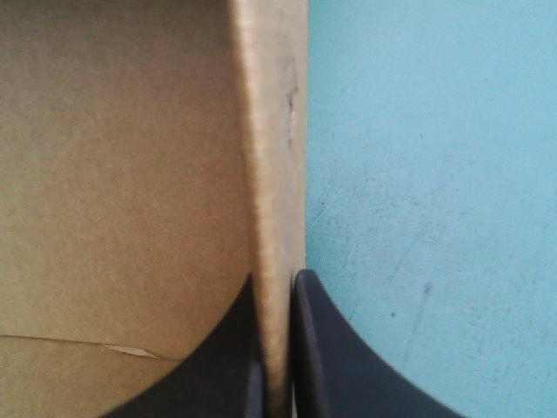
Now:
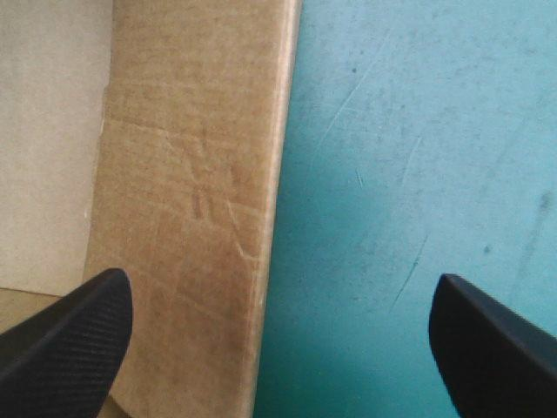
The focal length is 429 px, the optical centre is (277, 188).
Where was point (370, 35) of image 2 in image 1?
[332, 187]
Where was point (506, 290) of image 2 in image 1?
[405, 342]
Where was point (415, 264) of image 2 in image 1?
[350, 318]
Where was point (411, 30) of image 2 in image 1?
[353, 187]
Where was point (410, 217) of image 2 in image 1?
[348, 288]
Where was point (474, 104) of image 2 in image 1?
[386, 228]
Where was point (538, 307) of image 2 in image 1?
[425, 356]
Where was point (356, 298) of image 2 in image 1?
hidden
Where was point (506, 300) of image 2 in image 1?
[405, 349]
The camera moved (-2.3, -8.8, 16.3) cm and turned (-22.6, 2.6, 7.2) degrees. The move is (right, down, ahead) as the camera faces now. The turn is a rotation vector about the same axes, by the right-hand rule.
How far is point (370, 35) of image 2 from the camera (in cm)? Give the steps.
Match in image 1: (332, 187)
Lens distortion: small
Corrected for the turn = (332, 187) rotated by (22.6, -2.6, -7.2) degrees = (304, 3)
Parallax in x = 304 - 370 = -66 px
Pixels from centre = 304 - 277 = 27 px
Depth = (focal length * move right - pixels from centre * move ahead) / parallax = (429 * (-2.3) - 27 * 16.3) / (-66) = (-986.7 - 440.1) / (-66) = -1426.8 / (-66) = 21.6 cm
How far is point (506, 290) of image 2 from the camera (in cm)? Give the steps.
Match in image 1: (405, 342)
Lens distortion: small
Corrected for the turn = (405, 342) rotated by (22.6, -2.6, -7.2) degrees = (385, 152)
Parallax in y = 152 - 290 = -138 px
Pixels from centre = 152 - 188 = -36 px
Depth = (focal length * move down - pixels from centre * move ahead) / parallax = (429 * (-8.8) - (-36) * 16.3) / (-138) = (-3775.2 - (-586.8)) / (-138) = -3188.4 / (-138) = 23.1 cm
